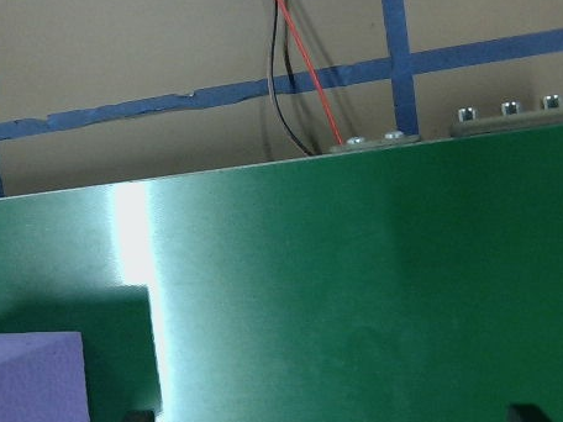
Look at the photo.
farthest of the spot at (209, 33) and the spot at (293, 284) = spot at (209, 33)
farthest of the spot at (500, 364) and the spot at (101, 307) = spot at (101, 307)
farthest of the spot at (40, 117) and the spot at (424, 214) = spot at (40, 117)
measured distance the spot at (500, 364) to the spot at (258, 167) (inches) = 5
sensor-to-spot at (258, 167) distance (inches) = 9
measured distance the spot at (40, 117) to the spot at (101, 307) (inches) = 6
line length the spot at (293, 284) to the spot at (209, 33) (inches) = 6
